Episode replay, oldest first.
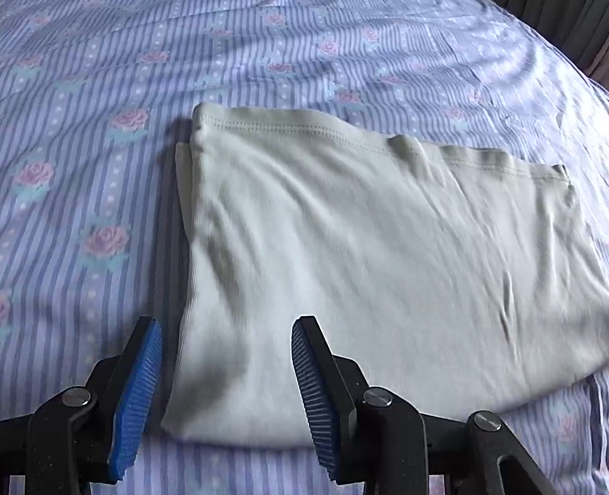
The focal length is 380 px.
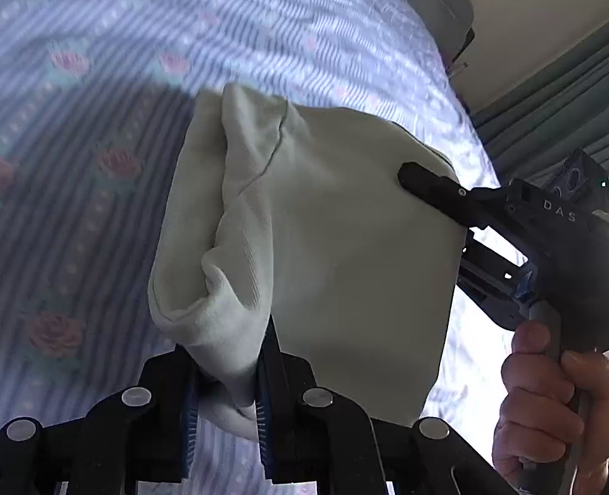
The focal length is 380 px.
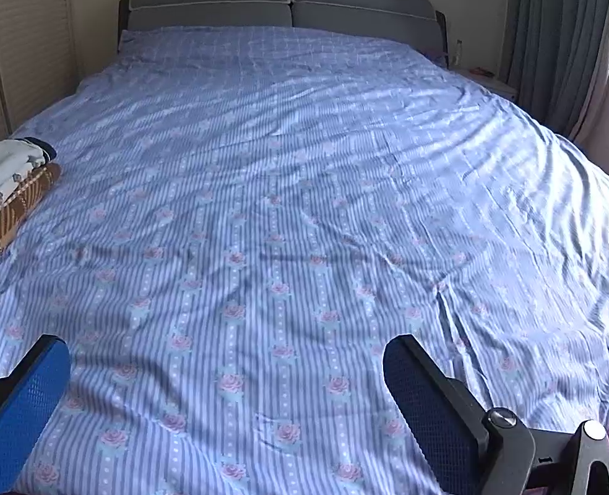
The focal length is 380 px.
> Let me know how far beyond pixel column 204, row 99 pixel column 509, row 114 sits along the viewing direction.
Approx. 32.0 cm.
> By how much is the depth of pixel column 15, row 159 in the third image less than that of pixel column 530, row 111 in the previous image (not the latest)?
152.7 cm.
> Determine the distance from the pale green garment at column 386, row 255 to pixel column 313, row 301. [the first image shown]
Approx. 4.9 cm.
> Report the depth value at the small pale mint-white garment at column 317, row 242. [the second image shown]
Approx. 15.6 cm.
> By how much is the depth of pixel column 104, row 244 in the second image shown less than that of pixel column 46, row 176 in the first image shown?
2.9 cm.
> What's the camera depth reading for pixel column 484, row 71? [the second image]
Approx. 212.7 cm.
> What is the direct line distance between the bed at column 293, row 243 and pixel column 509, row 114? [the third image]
Approx. 116.6 cm.
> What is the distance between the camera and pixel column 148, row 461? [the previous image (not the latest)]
Approx. 5.9 cm.
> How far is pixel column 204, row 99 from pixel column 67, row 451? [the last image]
Approx. 85.8 cm.
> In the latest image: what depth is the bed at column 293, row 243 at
Approx. 49.6 cm.
